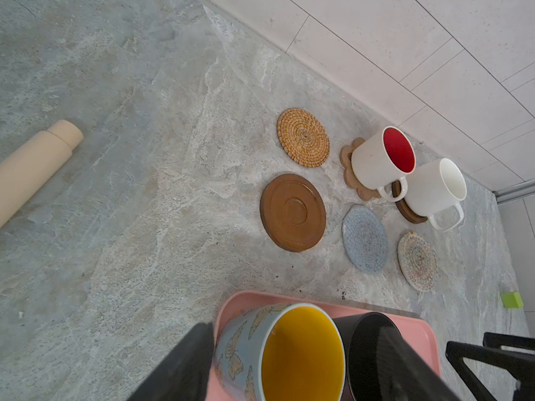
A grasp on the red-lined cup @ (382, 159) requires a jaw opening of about 10.8 centimetres.
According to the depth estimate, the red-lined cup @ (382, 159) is 44.3 centimetres from the camera.
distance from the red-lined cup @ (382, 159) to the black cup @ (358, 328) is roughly 25.5 centimetres
